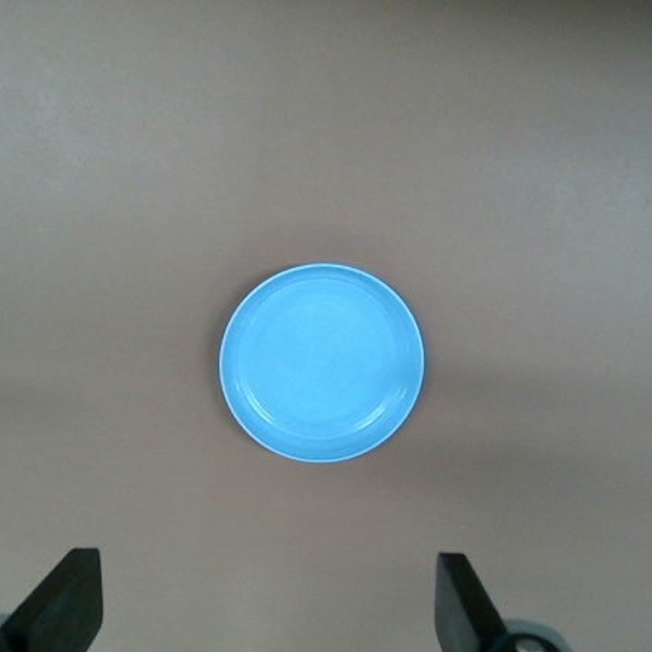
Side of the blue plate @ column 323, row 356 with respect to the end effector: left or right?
Right
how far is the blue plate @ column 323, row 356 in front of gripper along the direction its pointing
15.9 in
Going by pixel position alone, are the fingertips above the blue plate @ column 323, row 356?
No
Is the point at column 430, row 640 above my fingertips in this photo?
No
